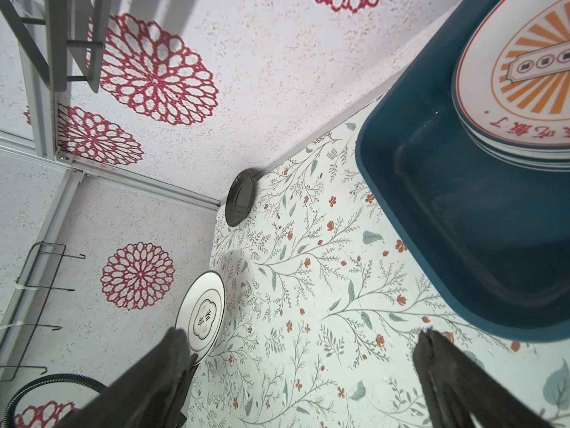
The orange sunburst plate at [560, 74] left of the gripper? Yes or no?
No
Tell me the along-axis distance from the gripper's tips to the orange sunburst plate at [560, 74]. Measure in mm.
153 millimeters
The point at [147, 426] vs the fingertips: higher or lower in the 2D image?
Lower
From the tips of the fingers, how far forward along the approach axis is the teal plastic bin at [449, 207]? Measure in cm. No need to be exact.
17 centimeters
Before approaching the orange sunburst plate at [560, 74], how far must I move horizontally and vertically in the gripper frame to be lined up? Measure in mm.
Right by 206 millimeters, then up by 91 millimeters
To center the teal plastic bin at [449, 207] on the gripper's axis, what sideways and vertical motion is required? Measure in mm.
Right by 160 millimeters, then down by 31 millimeters
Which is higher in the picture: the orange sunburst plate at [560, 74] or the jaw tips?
The orange sunburst plate at [560, 74]
